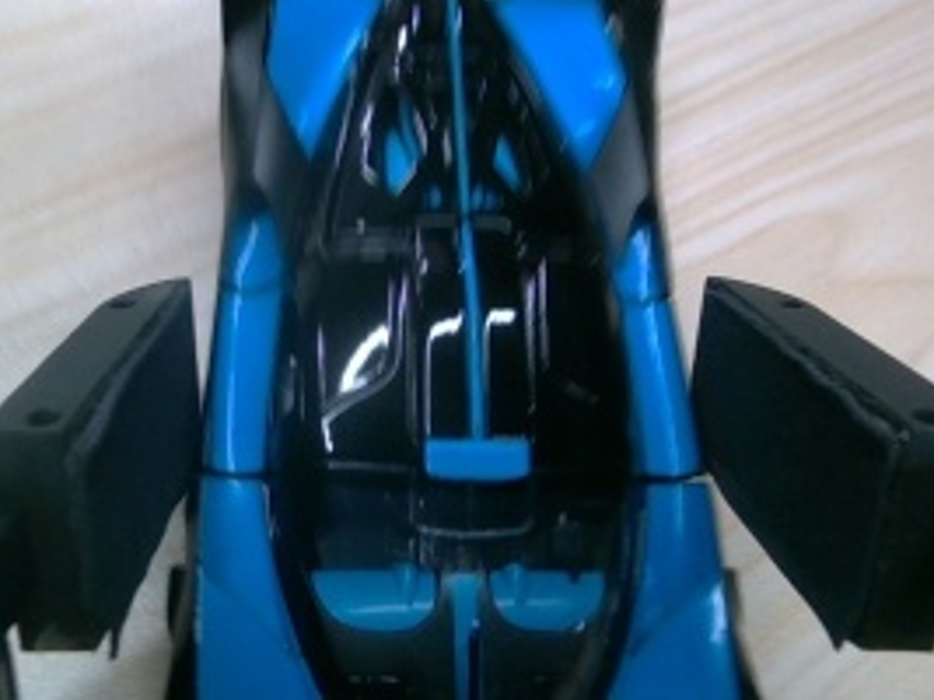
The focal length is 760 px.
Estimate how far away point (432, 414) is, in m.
0.084
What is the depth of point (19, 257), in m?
0.125
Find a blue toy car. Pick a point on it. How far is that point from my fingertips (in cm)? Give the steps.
Where the fingertips would meet: pixel (436, 330), depth ≈ 11.4 cm
Blue toy car: pixel (456, 551), depth ≈ 8.0 cm
Ahead = object depth - fingertip depth = 8.0 - 11.4 = -3.4 cm
Right of the fingertips ≈ -0.1 cm
Down from the fingertips ≈ 2.1 cm
Distance = sqrt(ahead^2 + right^2 + down^2) = sqrt((-3.4)^2 + (-0.1)^2 + 2.1^2) = 4.0 cm
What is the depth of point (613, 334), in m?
0.088
